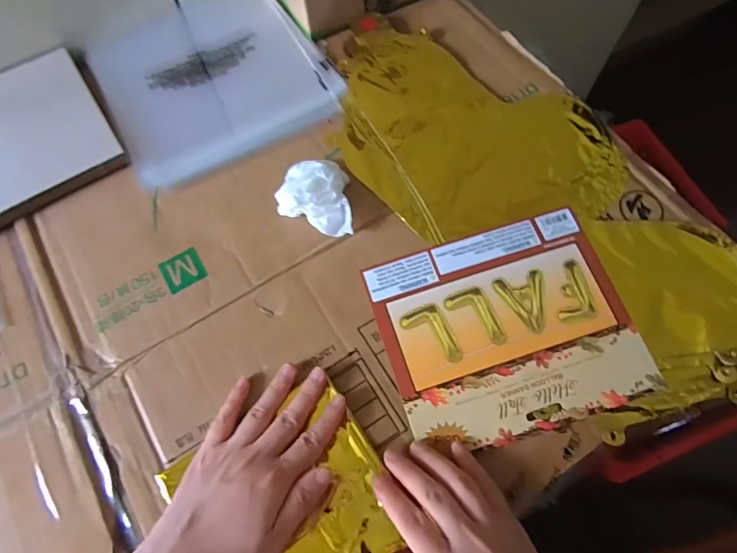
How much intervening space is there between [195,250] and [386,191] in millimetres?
177

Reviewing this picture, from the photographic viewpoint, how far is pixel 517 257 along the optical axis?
15.20 inches

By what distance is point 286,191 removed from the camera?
39.6cm

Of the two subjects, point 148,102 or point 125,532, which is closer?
point 125,532

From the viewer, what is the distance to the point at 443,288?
1.235 feet

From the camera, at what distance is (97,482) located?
33.3 centimetres

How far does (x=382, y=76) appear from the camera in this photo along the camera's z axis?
464 millimetres

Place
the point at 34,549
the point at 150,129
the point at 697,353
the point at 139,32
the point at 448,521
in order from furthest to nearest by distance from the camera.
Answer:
the point at 139,32, the point at 150,129, the point at 697,353, the point at 34,549, the point at 448,521

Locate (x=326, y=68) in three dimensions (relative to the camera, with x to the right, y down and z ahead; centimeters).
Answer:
(-4.3, -21.4, 47.3)

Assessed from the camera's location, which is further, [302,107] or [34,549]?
[302,107]

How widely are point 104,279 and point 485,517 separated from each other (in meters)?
0.352

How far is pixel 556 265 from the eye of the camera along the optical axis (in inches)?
15.04

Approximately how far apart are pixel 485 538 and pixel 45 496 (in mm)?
309

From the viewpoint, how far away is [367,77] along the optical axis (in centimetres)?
46.6

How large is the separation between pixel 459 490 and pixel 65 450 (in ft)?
0.951

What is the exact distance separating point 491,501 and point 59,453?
31.6 centimetres

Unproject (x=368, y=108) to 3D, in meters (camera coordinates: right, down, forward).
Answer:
(0.000, -0.166, 0.453)

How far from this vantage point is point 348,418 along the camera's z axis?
1.132ft

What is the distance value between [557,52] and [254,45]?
963 mm

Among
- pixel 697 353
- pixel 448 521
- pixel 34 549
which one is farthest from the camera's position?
pixel 697 353

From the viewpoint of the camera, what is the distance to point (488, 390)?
13.67 inches

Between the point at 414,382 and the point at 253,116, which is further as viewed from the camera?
the point at 253,116

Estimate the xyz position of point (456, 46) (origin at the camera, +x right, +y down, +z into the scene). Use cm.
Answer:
(9.4, -24.5, 49.1)
